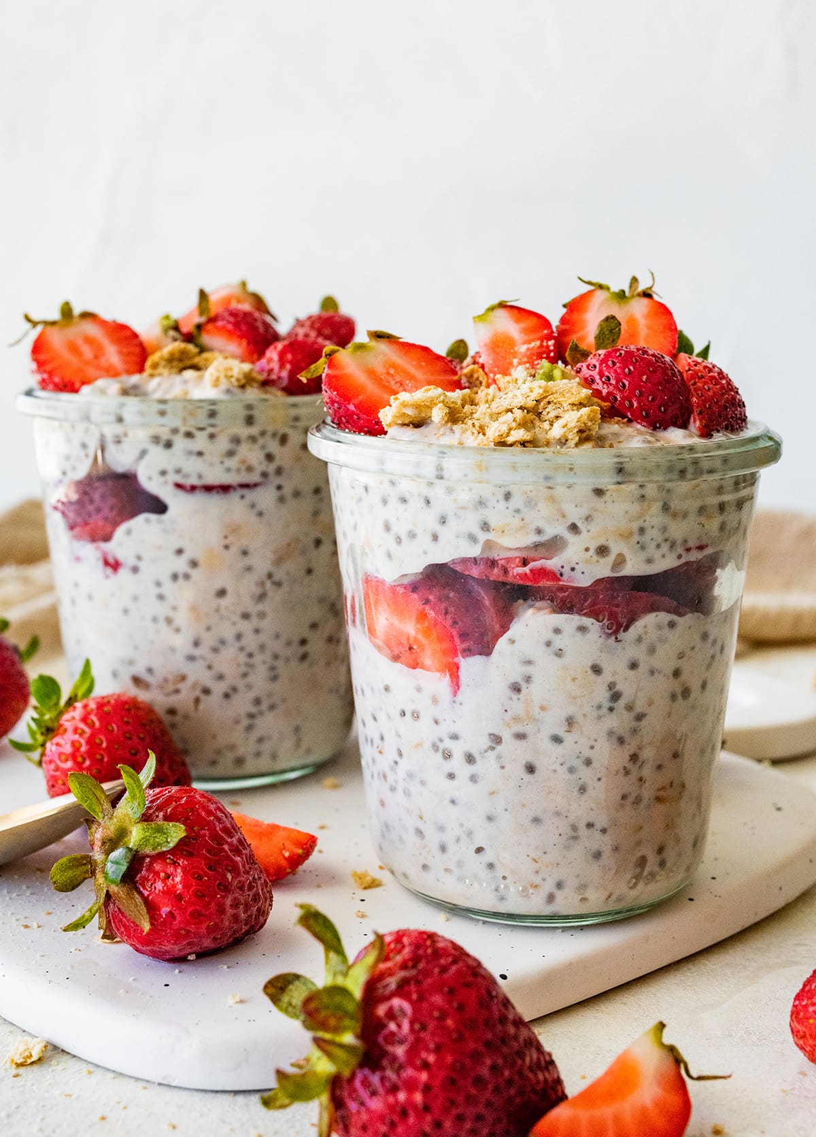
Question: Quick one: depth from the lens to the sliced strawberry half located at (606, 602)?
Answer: The depth is 35.2 cm.

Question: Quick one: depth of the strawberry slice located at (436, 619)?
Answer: The depth is 36.0 cm.

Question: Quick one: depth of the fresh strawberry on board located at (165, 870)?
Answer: The depth is 35.5 cm.

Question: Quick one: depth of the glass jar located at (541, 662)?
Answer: The depth is 35.5 cm.

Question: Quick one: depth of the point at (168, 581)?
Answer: The depth is 44.6 cm.

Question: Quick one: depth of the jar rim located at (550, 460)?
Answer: The depth is 34.3 cm.

